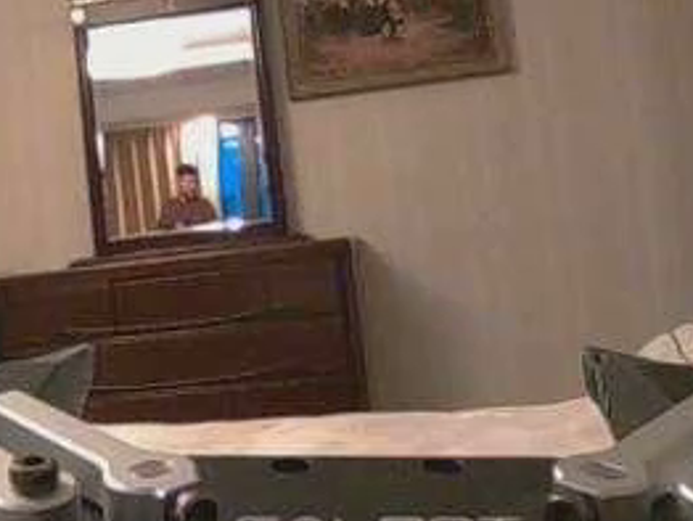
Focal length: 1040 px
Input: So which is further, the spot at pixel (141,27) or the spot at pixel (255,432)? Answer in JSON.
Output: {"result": "spot at pixel (141,27)"}
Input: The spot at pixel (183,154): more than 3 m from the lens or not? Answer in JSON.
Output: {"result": true}
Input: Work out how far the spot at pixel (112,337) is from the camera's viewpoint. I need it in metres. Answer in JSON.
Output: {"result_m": 3.15}
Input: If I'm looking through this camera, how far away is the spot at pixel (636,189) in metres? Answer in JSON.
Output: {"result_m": 3.51}
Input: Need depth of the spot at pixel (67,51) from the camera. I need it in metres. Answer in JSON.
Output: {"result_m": 3.56}
